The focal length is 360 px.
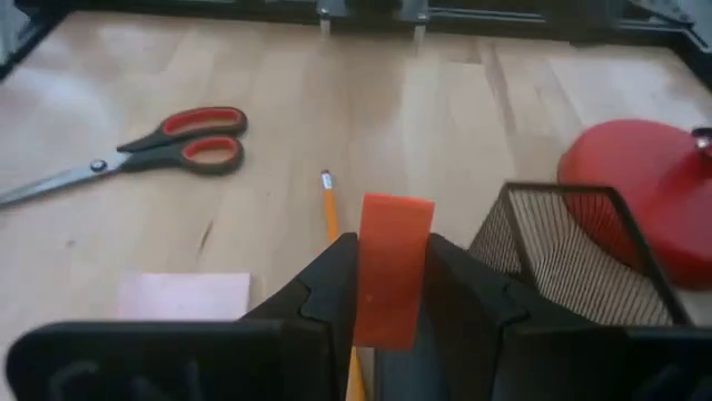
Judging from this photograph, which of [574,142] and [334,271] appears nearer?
[334,271]

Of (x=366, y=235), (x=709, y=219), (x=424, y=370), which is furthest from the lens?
(x=709, y=219)

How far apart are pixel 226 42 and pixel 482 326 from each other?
41.0 cm

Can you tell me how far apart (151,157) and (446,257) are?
262 millimetres

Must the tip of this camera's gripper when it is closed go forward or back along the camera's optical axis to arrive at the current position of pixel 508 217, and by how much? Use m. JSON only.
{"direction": "forward", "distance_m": 0.056}

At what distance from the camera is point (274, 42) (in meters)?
0.392

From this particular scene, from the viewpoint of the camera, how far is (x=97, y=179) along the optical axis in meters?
0.271

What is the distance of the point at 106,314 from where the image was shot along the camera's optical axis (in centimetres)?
21.2

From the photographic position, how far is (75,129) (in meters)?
0.300

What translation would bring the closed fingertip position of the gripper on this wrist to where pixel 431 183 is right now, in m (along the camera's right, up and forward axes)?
(0.050, 0.031, 0.177)

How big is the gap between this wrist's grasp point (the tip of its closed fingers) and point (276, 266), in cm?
14.5

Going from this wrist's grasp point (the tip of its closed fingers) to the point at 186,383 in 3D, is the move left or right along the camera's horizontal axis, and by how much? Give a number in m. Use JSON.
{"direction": "left", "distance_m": 0.027}

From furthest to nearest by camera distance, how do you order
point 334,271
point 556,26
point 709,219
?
point 556,26
point 709,219
point 334,271

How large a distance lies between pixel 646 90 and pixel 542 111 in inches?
5.26

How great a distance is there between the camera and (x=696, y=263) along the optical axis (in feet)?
0.760

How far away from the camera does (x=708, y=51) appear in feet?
1.276

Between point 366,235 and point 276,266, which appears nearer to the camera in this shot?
point 366,235

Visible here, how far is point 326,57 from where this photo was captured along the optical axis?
0.382 m

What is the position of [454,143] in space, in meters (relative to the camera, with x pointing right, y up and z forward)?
(0.087, 0.049, 0.315)

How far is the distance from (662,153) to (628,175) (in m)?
0.045

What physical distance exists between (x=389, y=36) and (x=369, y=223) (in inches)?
14.53

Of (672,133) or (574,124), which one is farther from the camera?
(574,124)

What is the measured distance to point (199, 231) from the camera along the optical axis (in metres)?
0.249

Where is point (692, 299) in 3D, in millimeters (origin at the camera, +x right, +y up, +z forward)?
(228, -67, 240)

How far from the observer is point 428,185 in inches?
11.22

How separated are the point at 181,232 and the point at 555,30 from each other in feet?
1.499

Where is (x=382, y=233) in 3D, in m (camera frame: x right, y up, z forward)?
(0.008, -0.010, 0.102)
